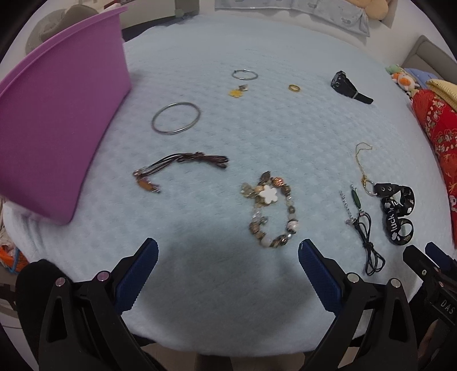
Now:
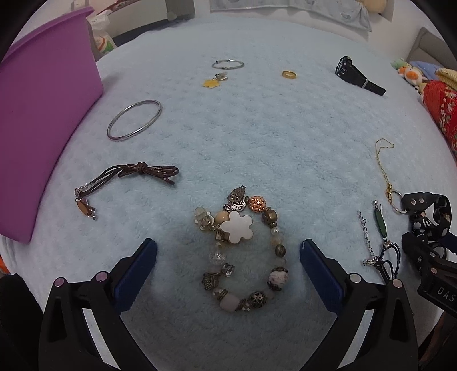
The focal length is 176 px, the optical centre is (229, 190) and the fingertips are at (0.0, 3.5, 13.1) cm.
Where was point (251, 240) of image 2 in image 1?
[276, 202]
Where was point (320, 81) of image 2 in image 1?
[318, 94]
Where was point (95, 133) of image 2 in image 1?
[139, 125]
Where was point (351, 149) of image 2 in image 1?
[337, 150]
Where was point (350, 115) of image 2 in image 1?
[339, 124]
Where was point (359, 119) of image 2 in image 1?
[346, 127]
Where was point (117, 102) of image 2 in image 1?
[152, 99]
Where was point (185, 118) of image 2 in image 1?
[222, 121]
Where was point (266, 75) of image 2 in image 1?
[276, 88]
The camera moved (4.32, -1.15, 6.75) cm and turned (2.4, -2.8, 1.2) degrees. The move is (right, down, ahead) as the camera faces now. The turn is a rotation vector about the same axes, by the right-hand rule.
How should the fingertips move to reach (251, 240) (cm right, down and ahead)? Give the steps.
In image 1: (276, 202)
Lens distortion: small
With the camera's turn undone = (276, 202) rotated by (-2.4, 2.8, -1.2) degrees = (286, 209)
Shift in x = 286 - 251 = 35 px
Pixels from centre = 286 - 229 = 57 px
Depth = (focal length * move right - pixels from centre * move ahead) / shift = (176 * 4.32 - 57 * 6.75) / 35 = (760.32 - 384.75) / 35 = 375.57 / 35 = 10.7 cm
Right of the camera = (x - centre x) * depth / focal length = (251 - 229) * 10.7 / 176 = 1.3 cm
Down from the camera = (y - centre y) * depth / focal length = (240 - 190) * 10.7 / 176 = 3.0 cm
From the fingertips = (right, down, depth) - fingertips = (1.3, 3.0, 10.7) - (0.0, 3.5, 13.1) = (1.3, -0.5, -2.4) cm
If I closed now, would that point be between the fingertips? yes
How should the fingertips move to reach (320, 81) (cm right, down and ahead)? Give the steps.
In image 1: (318, 94)
Lens distortion: too large to triangulate
Depth: about 20.8 cm
Right of the camera: about 14.3 cm
Down from the camera: about -17.2 cm
From the fingertips = (right, down, depth) - fingertips = (14.3, -17.2, 20.8) - (0.0, 3.5, 13.1) = (14.3, -20.7, 7.7) cm
If I closed now, would that point be between the fingertips? no
